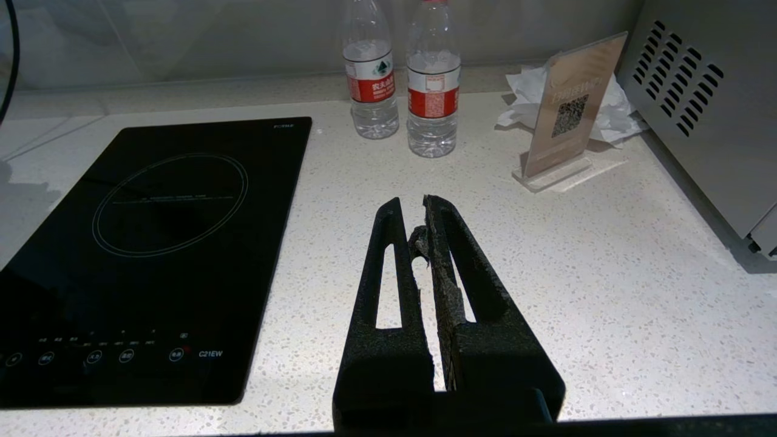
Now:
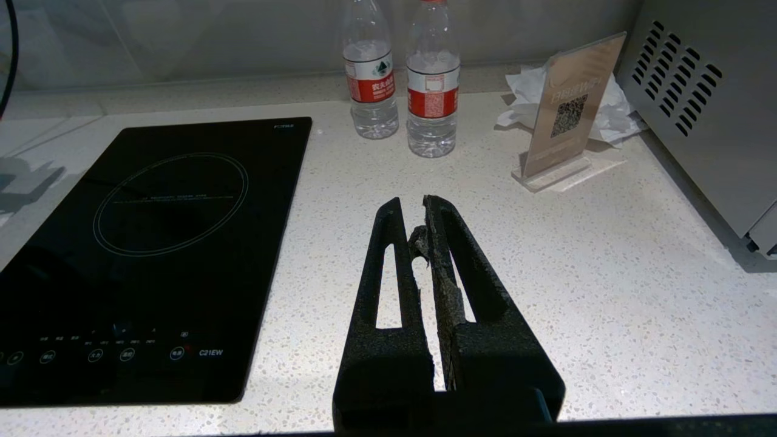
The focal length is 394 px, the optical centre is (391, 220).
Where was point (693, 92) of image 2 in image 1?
[694, 92]
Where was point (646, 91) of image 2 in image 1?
[647, 91]
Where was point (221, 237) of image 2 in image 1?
[220, 238]
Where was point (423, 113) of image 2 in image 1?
[423, 113]
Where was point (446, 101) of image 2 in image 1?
[446, 101]
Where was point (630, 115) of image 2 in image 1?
[631, 115]
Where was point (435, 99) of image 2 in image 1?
[435, 99]
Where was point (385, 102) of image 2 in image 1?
[386, 102]
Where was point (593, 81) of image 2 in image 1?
[594, 81]
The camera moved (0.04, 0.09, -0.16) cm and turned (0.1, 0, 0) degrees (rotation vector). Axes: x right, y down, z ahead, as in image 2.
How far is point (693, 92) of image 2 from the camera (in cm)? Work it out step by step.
In image 1: (694, 92)
Lens distortion: small
Corrected for the turn = (694, 92) rotated by (-0.1, 0, 0) degrees = (694, 93)
Disparity in x = 694 - 693 = 1 px, too small to triangulate
Estimated depth ≈ 43.1 cm
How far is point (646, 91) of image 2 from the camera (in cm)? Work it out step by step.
In image 1: (647, 91)
Lens distortion: small
Corrected for the turn = (647, 91) rotated by (-0.1, 0, 0) degrees = (647, 92)
Disparity in x = 647 - 646 = 1 px, too small to triangulate
Estimated depth ≈ 50.2 cm
